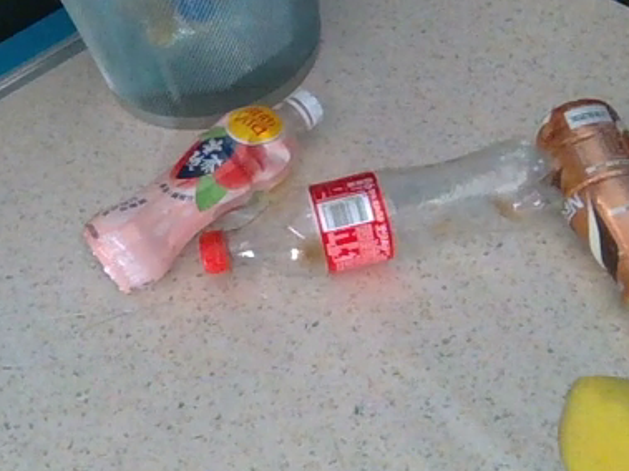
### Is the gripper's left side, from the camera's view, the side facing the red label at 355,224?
No

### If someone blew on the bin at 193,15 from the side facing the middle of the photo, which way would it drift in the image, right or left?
Left

